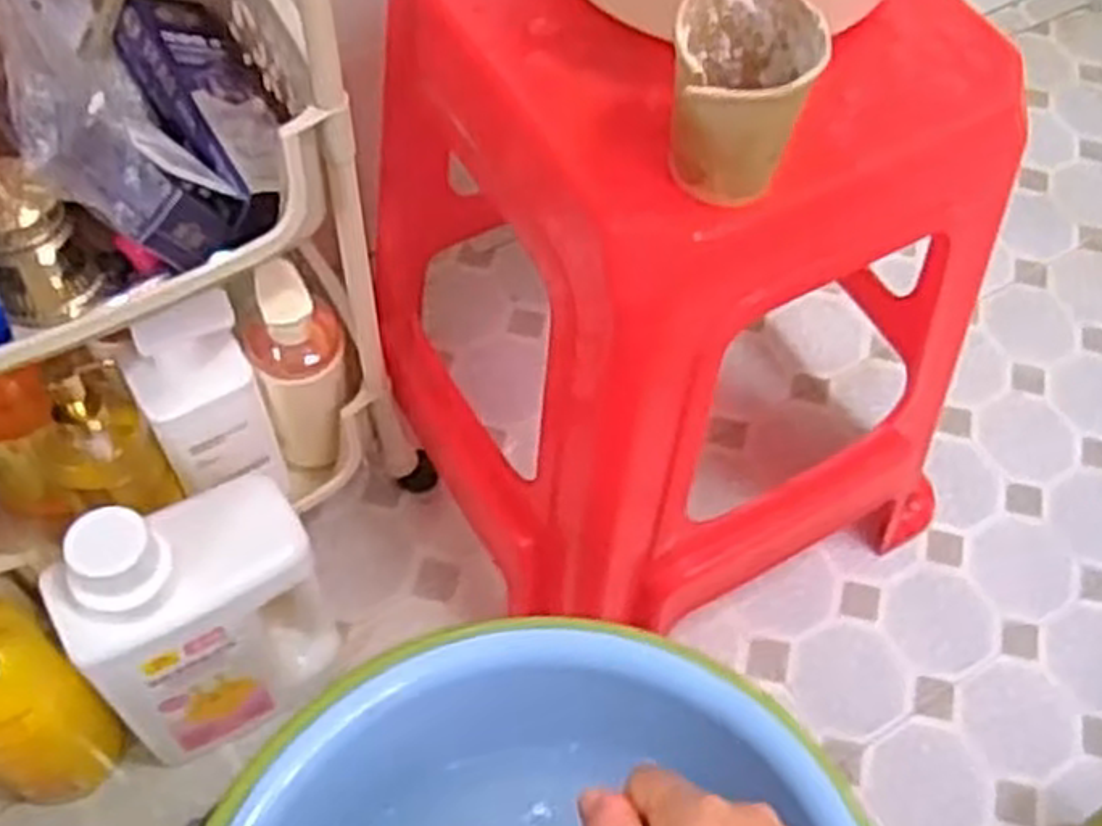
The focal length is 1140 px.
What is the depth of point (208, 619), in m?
0.71
